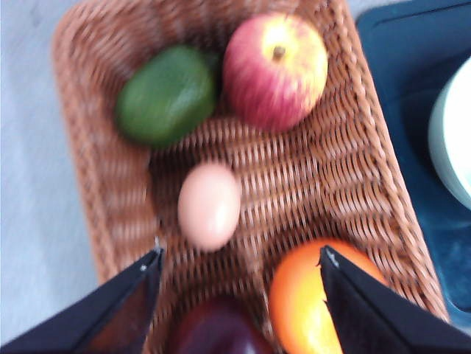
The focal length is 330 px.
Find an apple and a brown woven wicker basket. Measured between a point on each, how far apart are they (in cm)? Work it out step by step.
Apple: pixel (275, 57), depth ≈ 20.3 cm
Brown woven wicker basket: pixel (324, 178), depth ≈ 26.2 cm
Difference in the image plane ≈ 8.6 cm
Depth difference = 26.2 - 20.3 = 5.9 cm
Straight-line distance = sqrt(difference in the image plane^2 + depth difference^2) = sqrt(8.6^2 + 5.9^2) = 10.4 cm
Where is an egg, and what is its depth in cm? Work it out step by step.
Location: (210, 193)
Edges: (202, 250), (215, 163)
Size in the image = sqrt((215 - 202)^2 + (250 - 163)^2) = 88 px
Physical size ≈ 6.0 cm
Distance = focal length * physical size / size in the image = 330 * 6.0 / 88 = 22.5 cm
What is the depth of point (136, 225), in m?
0.227
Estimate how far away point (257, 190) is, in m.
0.262
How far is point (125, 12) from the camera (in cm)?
22.2
